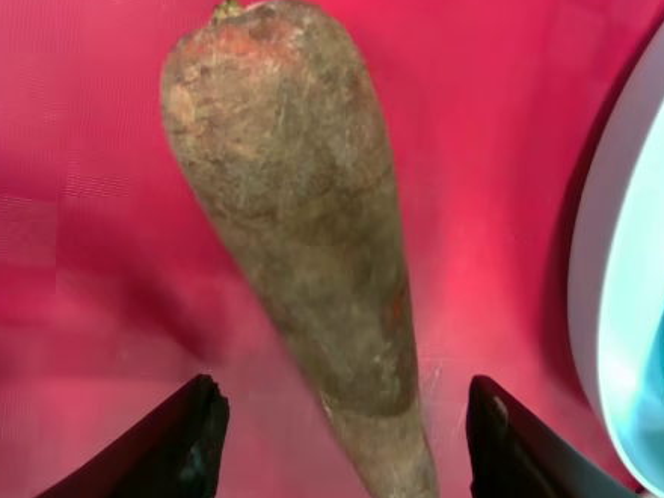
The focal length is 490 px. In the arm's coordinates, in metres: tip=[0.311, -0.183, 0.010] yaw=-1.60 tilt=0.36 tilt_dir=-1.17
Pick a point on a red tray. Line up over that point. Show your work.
Red tray: at (14, 183)
Spot straight below the gripper: (329, 380)
Error right in the image: about -0.054 m
Error up in the image: about 0.042 m
Image right, in the arm's axes = (cos(yaw), sin(yaw)) = (cos(-1.60), sin(-1.60)) = (-0.029, -1.000)
Image up, in the arm's axes = (-sin(yaw), cos(yaw)) = (1.000, -0.029)
Move = error right * image right + error up * image up = -0.054 * (-0.029, -1.000) + 0.042 * (1.000, -0.029) = (0.044, 0.053) m
Goal = tip + move = (0.311, -0.183) + (0.044, 0.053) = (0.355, -0.130) m
Distance to move = sqrt(0.044^2 + 0.053^2) = 0.069 m
Lined up before the move (within 0.02 m)? 0.069 >= 0.02, so no
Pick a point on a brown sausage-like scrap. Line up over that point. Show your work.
Brown sausage-like scrap: at (301, 215)
Spot straight below the gripper: (329, 380)
Error right in the image: about -0.007 m
Error up in the image: about 0.039 m
Image right, in the arm's axes = (cos(yaw), sin(yaw)) = (cos(-1.60), sin(-1.60)) = (-0.029, -1.000)
Image up, in the arm's axes = (-sin(yaw), cos(yaw)) = (1.000, -0.029)
Move = error right * image right + error up * image up = -0.007 * (-0.029, -1.000) + 0.039 * (1.000, -0.029) = (0.039, 0.006) m
Goal = tip + move = (0.311, -0.183) + (0.039, 0.006) = (0.350, -0.177) m
Distance to move = sqrt(0.039^2 + 0.006^2) = 0.039 m
Lined up before the move (within 0.02 m)? 0.039 >= 0.02, so no
